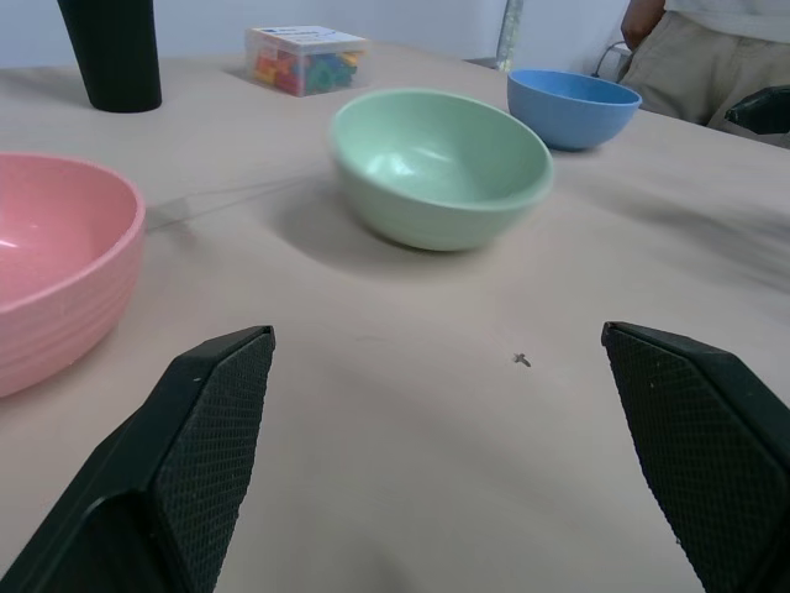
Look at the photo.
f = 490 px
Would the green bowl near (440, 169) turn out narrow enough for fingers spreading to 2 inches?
no
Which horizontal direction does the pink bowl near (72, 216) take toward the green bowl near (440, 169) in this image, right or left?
right
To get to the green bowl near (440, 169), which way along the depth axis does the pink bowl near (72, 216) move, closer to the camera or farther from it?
farther
